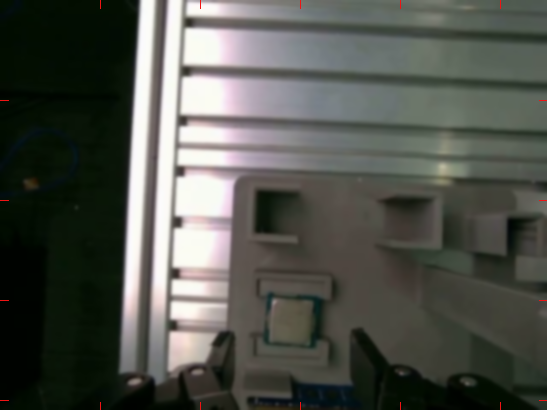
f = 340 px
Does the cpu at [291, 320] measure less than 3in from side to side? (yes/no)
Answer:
Yes.
